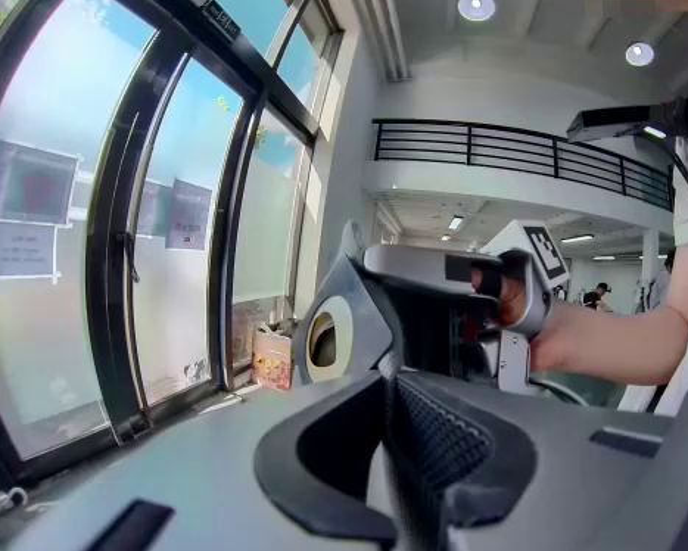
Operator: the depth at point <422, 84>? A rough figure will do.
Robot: 80 in.
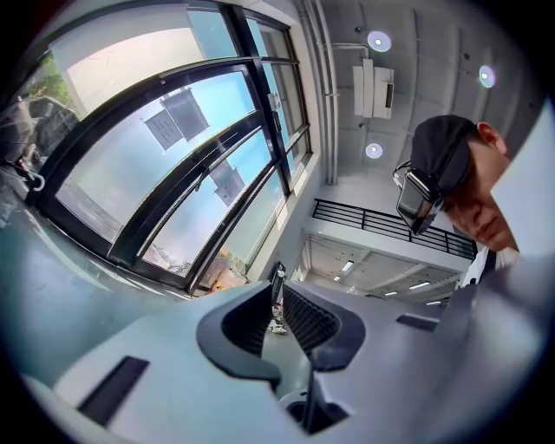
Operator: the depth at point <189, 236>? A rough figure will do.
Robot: 51 in.
